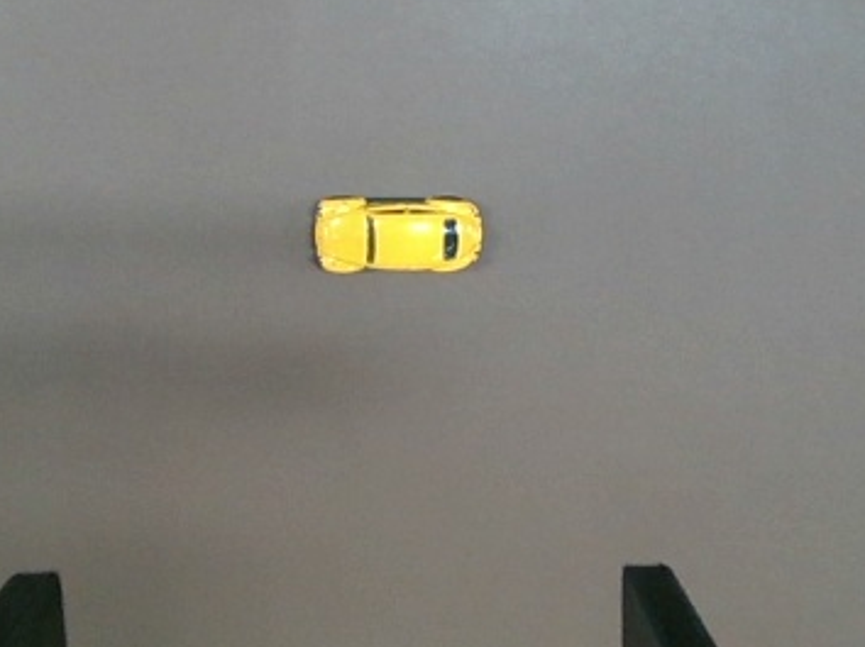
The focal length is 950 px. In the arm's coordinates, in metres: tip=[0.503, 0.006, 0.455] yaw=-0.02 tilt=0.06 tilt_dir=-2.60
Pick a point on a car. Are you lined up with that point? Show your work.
Car: pixel (397, 235)
Spot straight below the gripper: (419, 235)
Error right in the image ≈ -0.013 m
Error up in the image ≈ 0.000 m
Image right, in the arm's axes = (cos(yaw), sin(yaw)) = (cos(-0.02), sin(-0.02)) = (1.000, -0.020)
Image up, in the arm's axes = (-sin(yaw), cos(yaw)) = (0.020, 1.000)
Move = error right × image right + error up × image up = -0.013 × (1.000, -0.020) + 0.000 × (0.020, 1.000) = (-0.013, 0.000) m
New position = tip + move = (0.503, 0.006) + (-0.013, 0.000) = (0.490, 0.006) m
Distance to move = √((-0.013)² + 0.000²) = 0.013 m
Lined up (within 0.02 m)? 0.013 < 0.02, so yes
